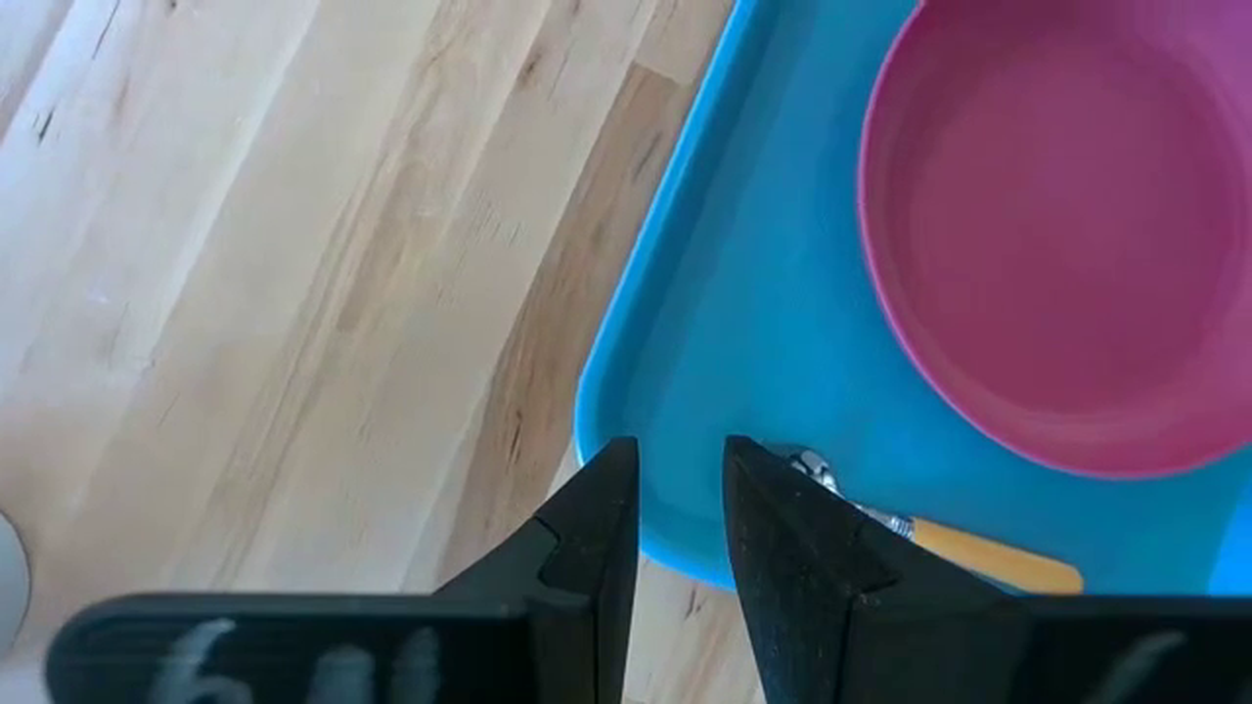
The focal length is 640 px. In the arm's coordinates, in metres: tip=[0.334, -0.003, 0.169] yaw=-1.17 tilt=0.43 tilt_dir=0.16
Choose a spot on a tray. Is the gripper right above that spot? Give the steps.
Tray: pixel (746, 343)
Going straight down, the gripper lands at: (611, 426)
Error right in the picture ~ 0.063 m
Error up in the picture ~ 0.038 m
Picture right, in the arm's axes = (cos(yaw), sin(yaw)) = (cos(-1.17), sin(-1.17)) = (0.390, -0.921)
Picture up, in the arm's axes = (-sin(yaw), cos(yaw)) = (0.921, 0.390)
Move = error right * picture right + error up * picture up = 0.063 * (0.390, -0.921) + 0.038 * (0.921, 0.390) = (0.060, -0.043) m
Target = tip + move = (0.334, -0.003) + (0.060, -0.043) = (0.394, -0.046) m
Length of the move = sqrt(0.060**2 + (-0.043)**2) = 0.074 m
Lined up (within 0.02 m)? 0.074 >= 0.02, so no
